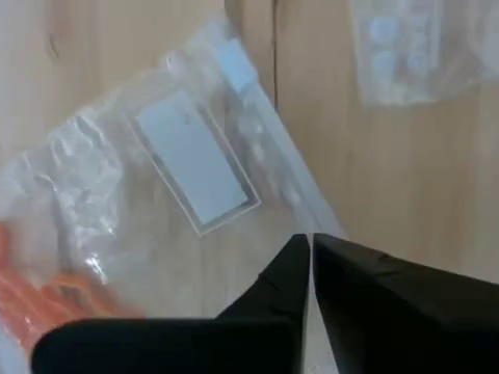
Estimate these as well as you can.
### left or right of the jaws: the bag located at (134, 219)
Left

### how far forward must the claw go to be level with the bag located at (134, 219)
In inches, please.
0.9 in

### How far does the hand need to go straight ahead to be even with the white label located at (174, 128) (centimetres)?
2.8 cm

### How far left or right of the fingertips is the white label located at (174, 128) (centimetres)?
4.8 cm left

